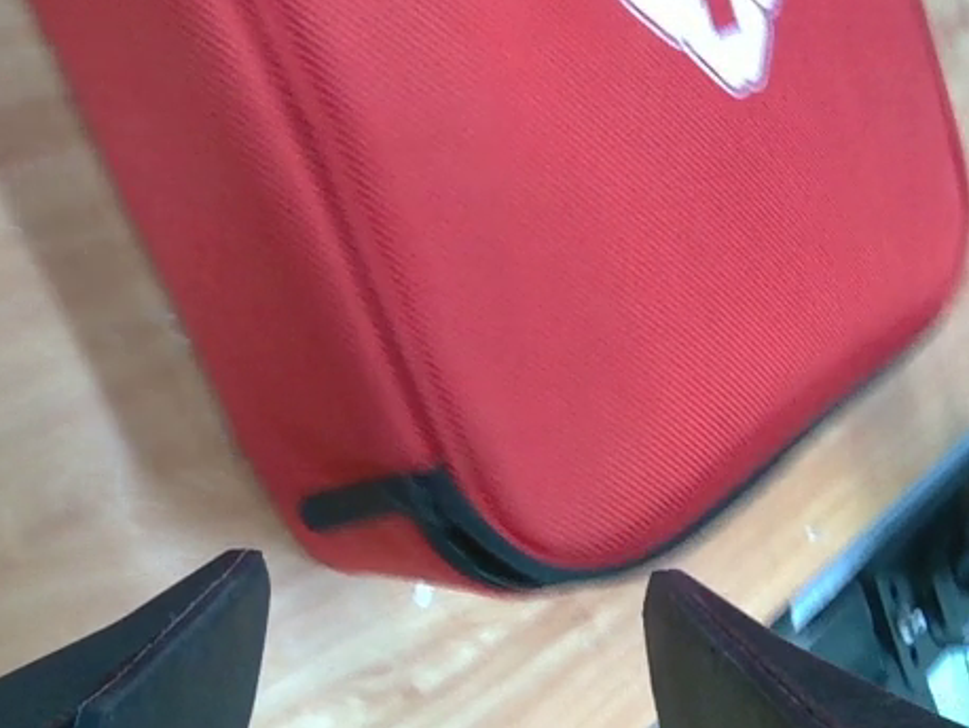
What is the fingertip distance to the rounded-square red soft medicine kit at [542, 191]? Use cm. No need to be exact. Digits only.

9

